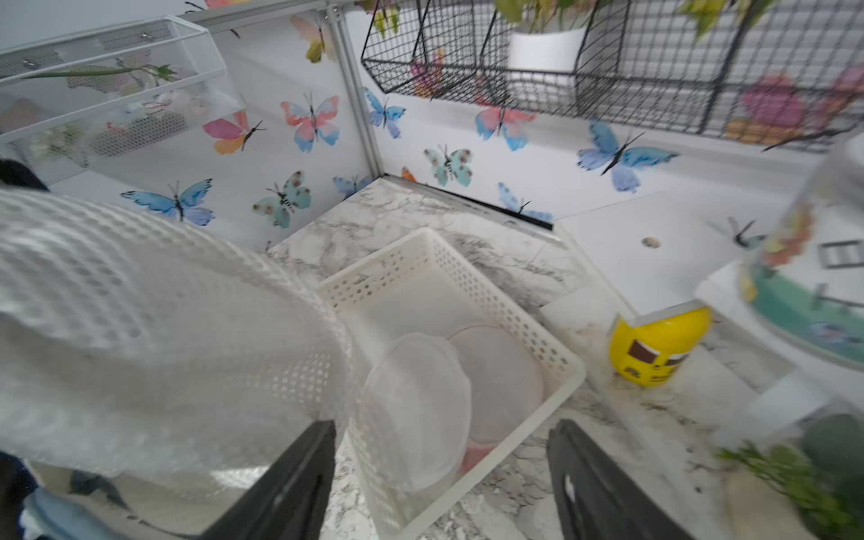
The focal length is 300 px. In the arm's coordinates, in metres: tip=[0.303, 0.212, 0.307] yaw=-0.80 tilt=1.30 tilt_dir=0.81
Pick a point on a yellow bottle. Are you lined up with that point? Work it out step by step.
Yellow bottle: pixel (649, 349)
Where the gripper would land, going straight down: below the picture
Error right in the picture: about 0.205 m
Error up in the picture: about 0.149 m
Picture right, in the arm's axes = (cos(yaw), sin(yaw)) = (cos(-0.80), sin(-0.80)) = (0.697, -0.717)
Picture up, in the arm's axes = (-sin(yaw), cos(yaw)) = (0.717, 0.697)
Move = error right * picture right + error up * picture up = 0.205 * (0.697, -0.717) + 0.149 * (0.717, 0.697) = (0.250, -0.043) m
New position = tip + move = (0.303, 0.212) + (0.250, -0.043) = (0.553, 0.169) m
Length of the move = sqrt(0.250^2 + (-0.043)^2) = 0.254 m
Lined up (within 0.02 m)? 0.254 >= 0.02, so no
